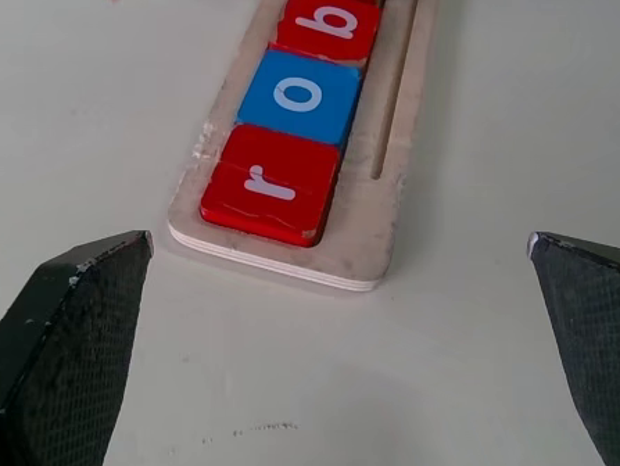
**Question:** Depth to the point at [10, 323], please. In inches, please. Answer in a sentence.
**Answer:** The point at [10, 323] appears at a camera distance of 2.5 in.

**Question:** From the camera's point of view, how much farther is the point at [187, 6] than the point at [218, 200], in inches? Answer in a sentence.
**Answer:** From the viewpoint, the point at [187, 6] is farther than the point at [218, 200] by approximately 1.5 in.

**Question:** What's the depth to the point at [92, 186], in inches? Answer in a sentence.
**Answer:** The range from the camera to the point at [92, 186] is 5.7 in.

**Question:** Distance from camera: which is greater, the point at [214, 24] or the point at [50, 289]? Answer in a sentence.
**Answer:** Of the point at [214, 24] and the point at [50, 289], the more distant from the viewpoint is the point at [214, 24].

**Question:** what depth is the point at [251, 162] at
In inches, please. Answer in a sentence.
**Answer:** As far as I can tell, the point at [251, 162] is 5.7 in from the camera.

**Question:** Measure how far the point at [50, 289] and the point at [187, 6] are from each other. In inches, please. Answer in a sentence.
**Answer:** A string stretched from the point at [50, 289] to the point at [187, 6] would measure 5.4 in.

